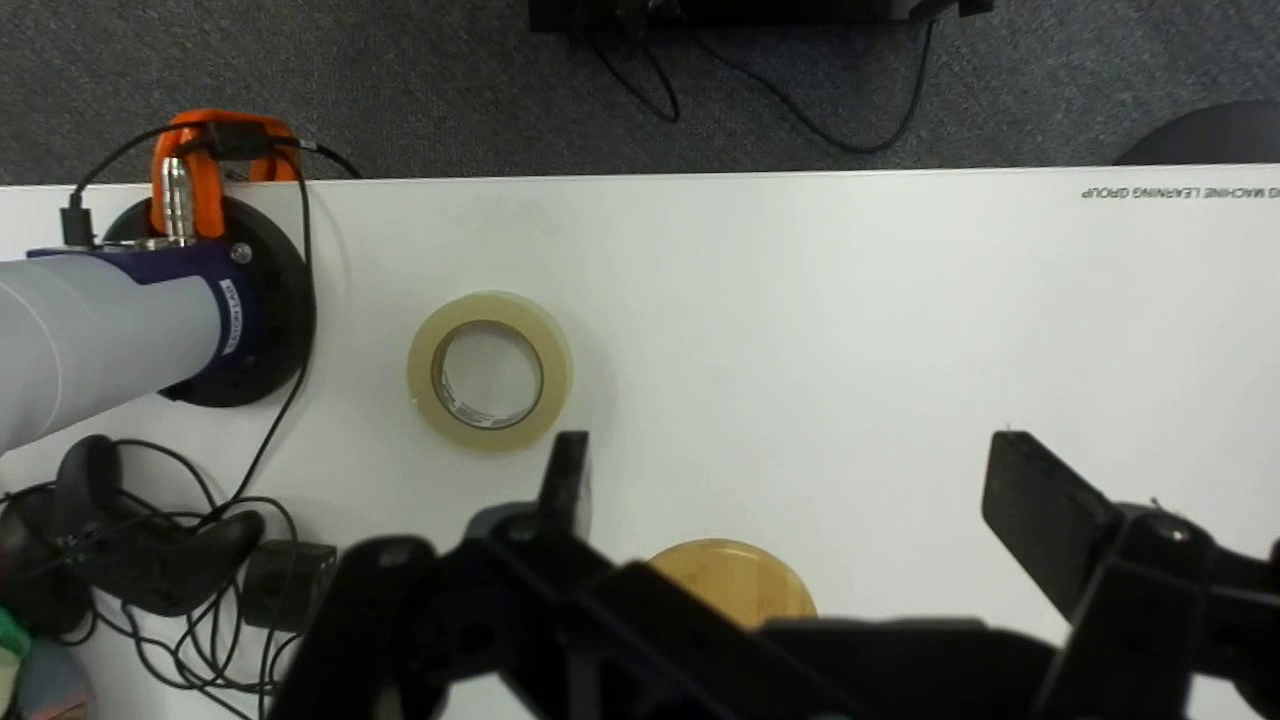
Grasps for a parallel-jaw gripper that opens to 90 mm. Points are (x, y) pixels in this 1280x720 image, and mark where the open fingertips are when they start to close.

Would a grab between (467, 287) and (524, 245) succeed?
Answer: No

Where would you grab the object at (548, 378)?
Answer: [[423, 304], [471, 348]]

